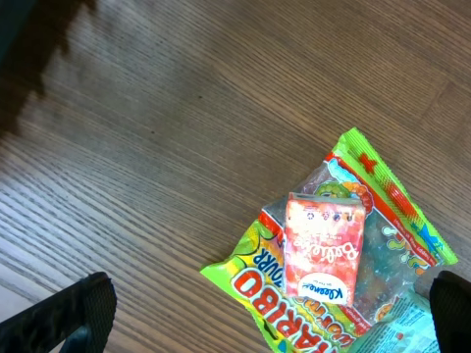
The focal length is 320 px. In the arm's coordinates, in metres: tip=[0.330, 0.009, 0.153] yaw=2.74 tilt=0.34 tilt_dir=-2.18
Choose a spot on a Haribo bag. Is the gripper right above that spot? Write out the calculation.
Haribo bag: pixel (305, 325)
Where the gripper would land: (259, 192)
Gap right in the image: about 0.035 m
Gap up in the image: about -0.100 m
Image right, in the arm's axes = (cos(yaw), sin(yaw)) = (cos(2.74), sin(2.74)) = (-0.920, 0.391)
Image up, in the arm's axes = (-sin(yaw), cos(yaw)) = (-0.391, -0.920)
Move = gap right * image right + gap up * image up = 0.035 * (-0.920, 0.391) + (-0.100) * (-0.391, -0.920) = (0.007, 0.106) m
Goal = tip + move = (0.330, 0.009) + (0.007, 0.106) = (0.337, 0.115) m
Length of the move = sqrt(0.007^2 + 0.106^2) = 0.106 m
Lined up (within 0.02 m)? 0.106 >= 0.02, so no
